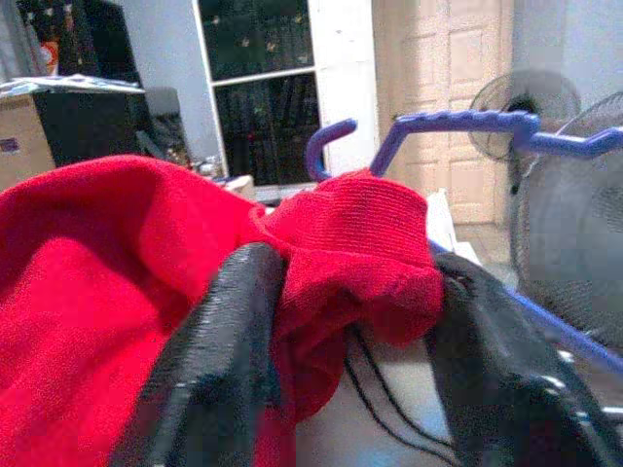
[request] What distance separates point (371, 182) from the camera? In centimeters, please. Return JSON.
[reply] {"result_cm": 9.0}
[request] How far away from the viewer does point (389, 213) sit? In centimeters, please. Return JSON.
[reply] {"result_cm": 8.6}
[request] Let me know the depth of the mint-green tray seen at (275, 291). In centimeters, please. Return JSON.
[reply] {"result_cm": null}
[request] Give me the range from the camera to the red garment seen at (97, 252). In centimeters, please. Return JSON.
[reply] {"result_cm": 11.3}
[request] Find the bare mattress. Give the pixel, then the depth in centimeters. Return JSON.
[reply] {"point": null, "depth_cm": null}
